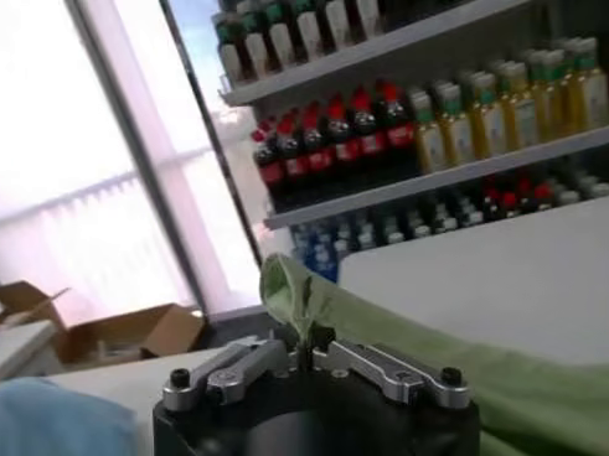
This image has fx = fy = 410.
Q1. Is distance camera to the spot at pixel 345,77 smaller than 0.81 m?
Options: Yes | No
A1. No

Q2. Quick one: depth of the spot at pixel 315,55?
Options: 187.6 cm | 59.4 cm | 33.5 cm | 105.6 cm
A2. 105.6 cm

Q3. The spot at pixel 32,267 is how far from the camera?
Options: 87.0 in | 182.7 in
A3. 87.0 in

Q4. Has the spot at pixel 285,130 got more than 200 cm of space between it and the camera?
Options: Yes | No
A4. No

